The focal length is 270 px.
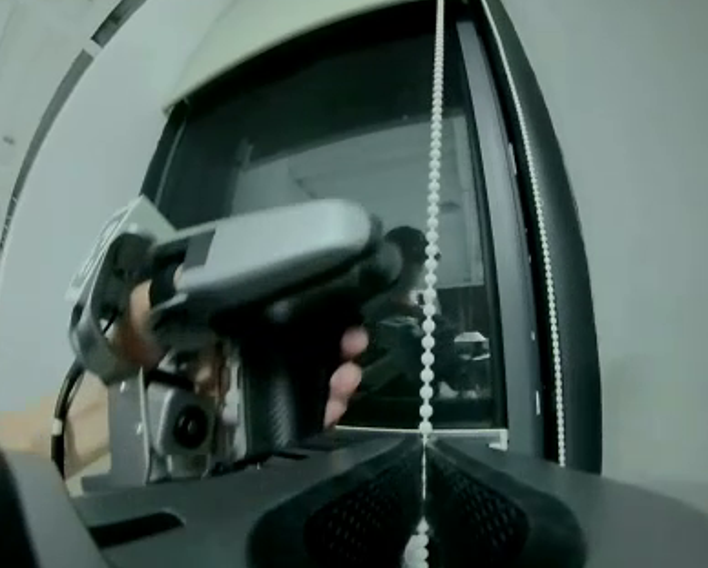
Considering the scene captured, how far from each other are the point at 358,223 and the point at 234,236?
5.1 cm

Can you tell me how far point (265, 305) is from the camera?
0.127 m

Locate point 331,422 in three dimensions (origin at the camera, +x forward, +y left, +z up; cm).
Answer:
(13.8, 1.4, -7.3)

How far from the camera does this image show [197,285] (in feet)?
0.359

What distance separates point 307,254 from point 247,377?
0.277ft

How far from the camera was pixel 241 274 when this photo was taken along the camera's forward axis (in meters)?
0.108

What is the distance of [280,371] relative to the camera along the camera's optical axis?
0.146 m

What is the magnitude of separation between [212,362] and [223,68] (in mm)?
699

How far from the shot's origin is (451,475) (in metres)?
0.078

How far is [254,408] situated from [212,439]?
0.028 m

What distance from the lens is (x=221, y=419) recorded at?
141 mm

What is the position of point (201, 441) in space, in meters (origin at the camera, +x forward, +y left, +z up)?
(0.116, 0.074, -0.071)

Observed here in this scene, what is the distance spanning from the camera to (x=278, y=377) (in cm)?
14.5

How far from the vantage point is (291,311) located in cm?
14.6
